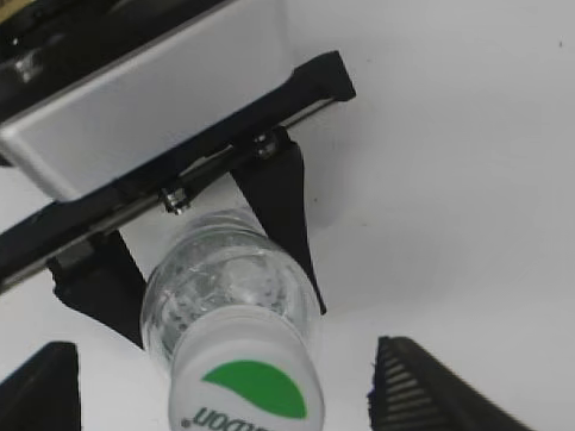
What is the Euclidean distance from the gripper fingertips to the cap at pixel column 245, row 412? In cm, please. Roughly 1.4 cm.
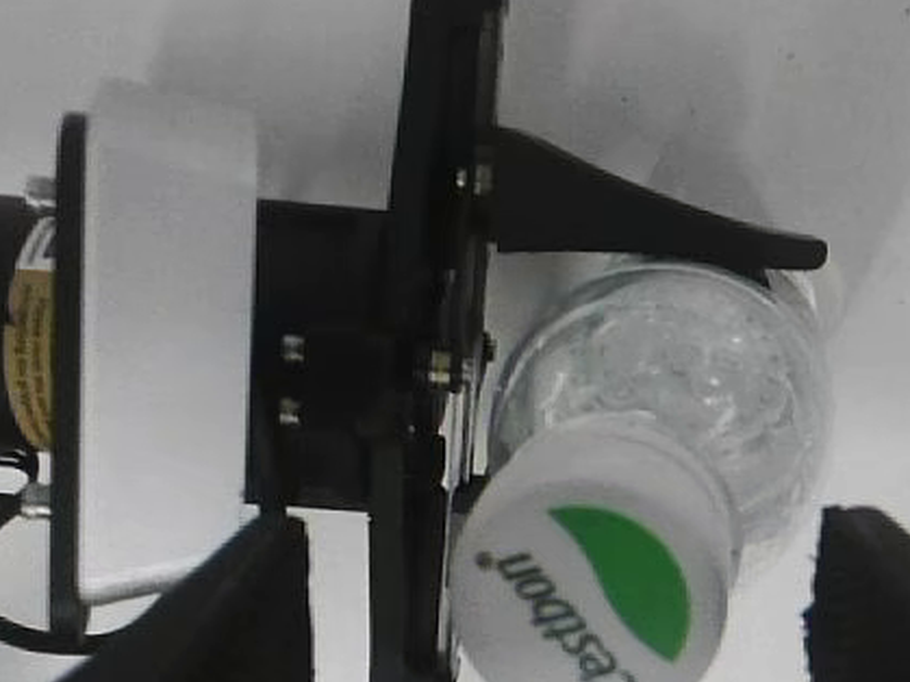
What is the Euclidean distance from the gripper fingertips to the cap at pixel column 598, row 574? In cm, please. Roughly 1.5 cm.
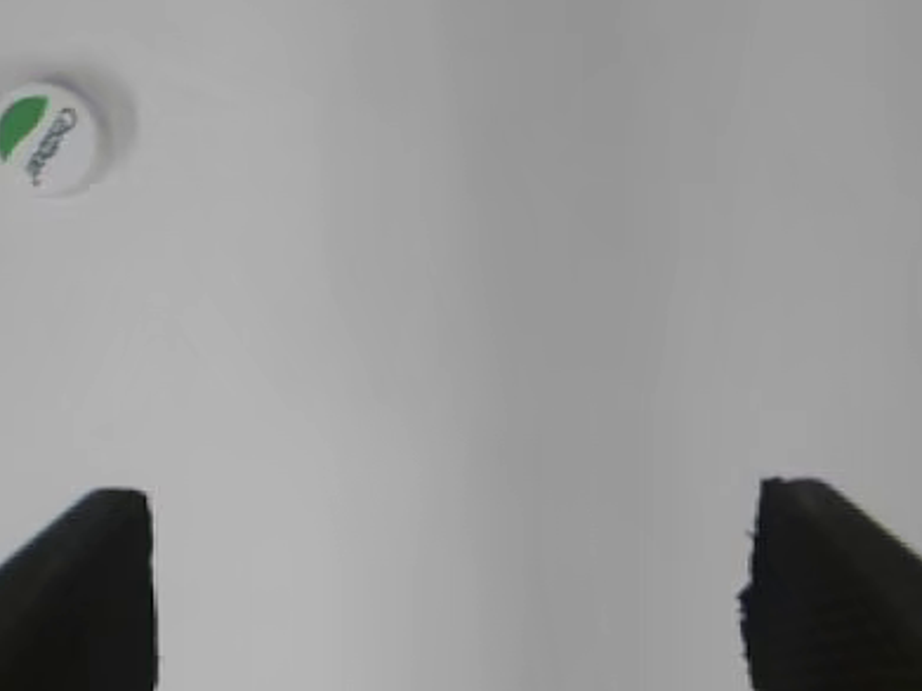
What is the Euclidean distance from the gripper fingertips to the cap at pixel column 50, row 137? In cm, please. Roughly 23.4 cm.
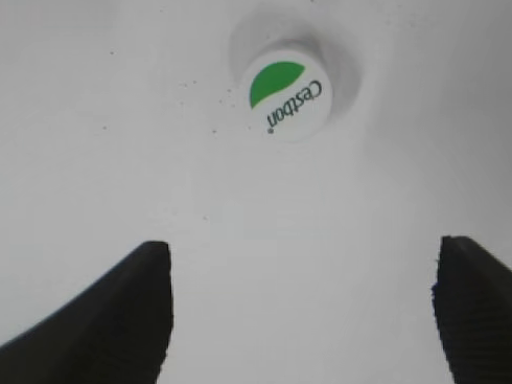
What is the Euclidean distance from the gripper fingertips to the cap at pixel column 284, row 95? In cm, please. Roughly 5.3 cm.
